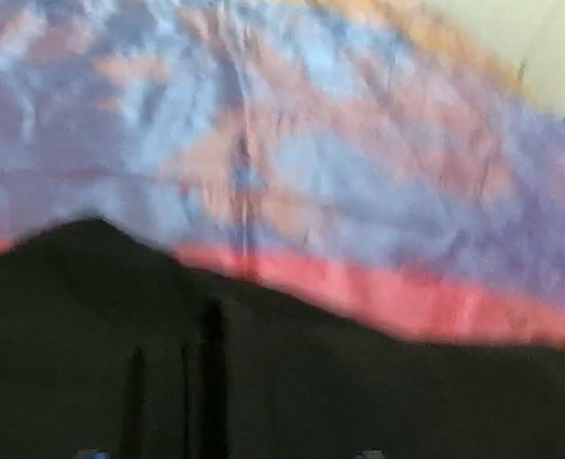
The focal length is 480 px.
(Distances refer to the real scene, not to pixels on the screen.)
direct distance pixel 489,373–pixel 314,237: 13.9 cm.
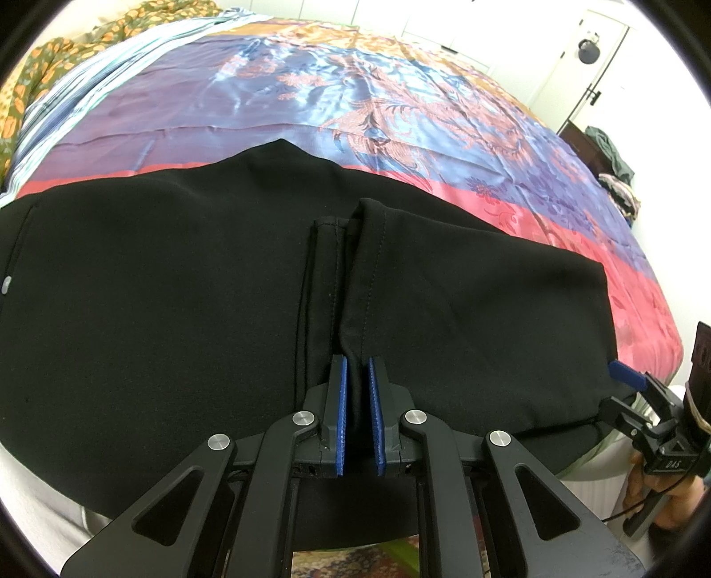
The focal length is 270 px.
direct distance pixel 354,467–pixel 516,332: 12.5 cm.
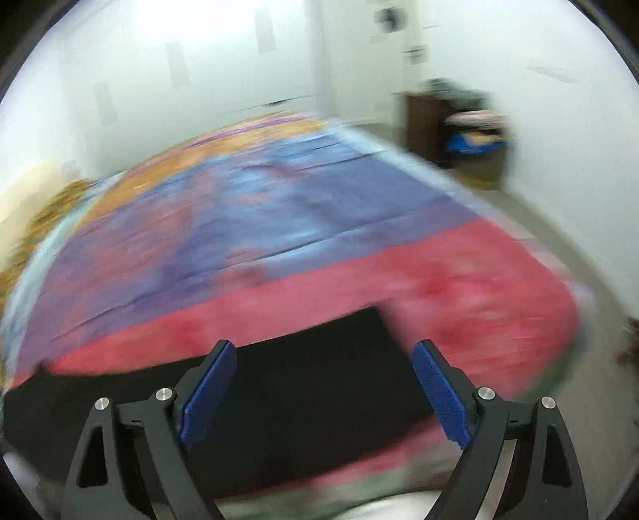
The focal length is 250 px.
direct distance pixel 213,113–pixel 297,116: 113.2 cm.
